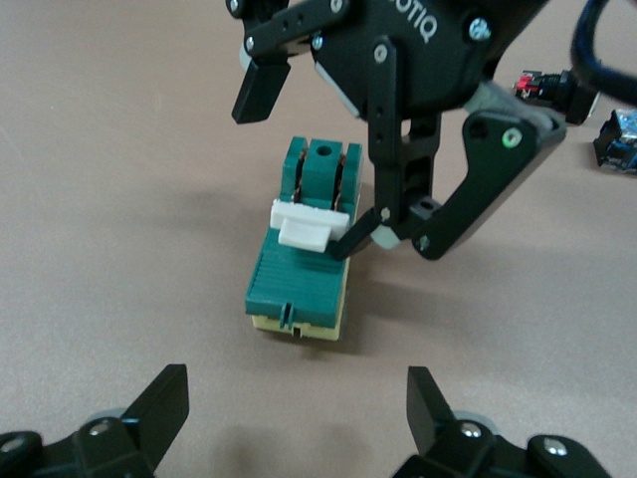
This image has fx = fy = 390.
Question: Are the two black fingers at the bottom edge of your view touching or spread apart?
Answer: They are spread apart.

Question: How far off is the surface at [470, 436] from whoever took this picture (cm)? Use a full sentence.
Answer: Judging by eye, the surface at [470, 436] is 10.1 centimeters from the camera.

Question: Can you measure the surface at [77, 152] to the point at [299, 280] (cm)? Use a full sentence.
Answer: In the real scene, the surface at [77, 152] and the point at [299, 280] are separated by 20.8 centimeters, point to point.

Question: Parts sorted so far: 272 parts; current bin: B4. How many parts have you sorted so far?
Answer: I have sorted 272 parts so far.

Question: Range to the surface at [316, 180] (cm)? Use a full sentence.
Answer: Along the camera's viewing axis, the surface at [316, 180] is 20.6 centimeters out.

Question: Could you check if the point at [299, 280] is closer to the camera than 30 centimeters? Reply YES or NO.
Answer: YES

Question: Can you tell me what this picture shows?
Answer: A black robotic gripper reaches down beside a teal and cream electrical-looking part with a white piece on it, on a plain beige-grey surface, with two black fingers at the bottom edge.

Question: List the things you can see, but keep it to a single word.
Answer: Grippers

